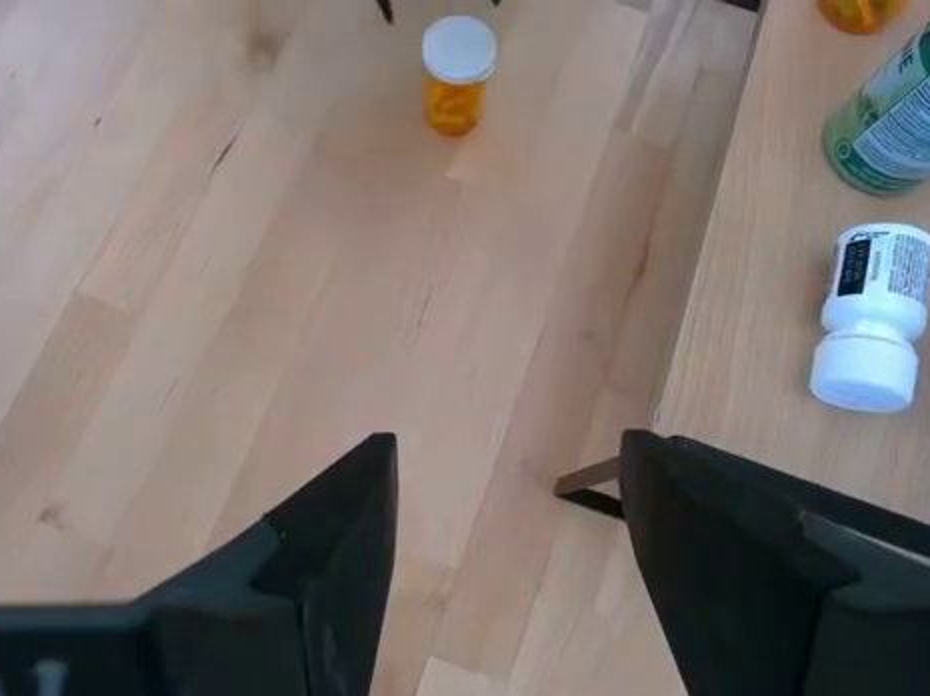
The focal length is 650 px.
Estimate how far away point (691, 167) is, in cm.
45.0
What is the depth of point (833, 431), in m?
0.252
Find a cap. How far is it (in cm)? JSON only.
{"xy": [865, 363], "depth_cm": 23.2}
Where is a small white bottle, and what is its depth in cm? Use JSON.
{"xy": [887, 251], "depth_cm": 23.9}
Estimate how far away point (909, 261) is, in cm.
23.6
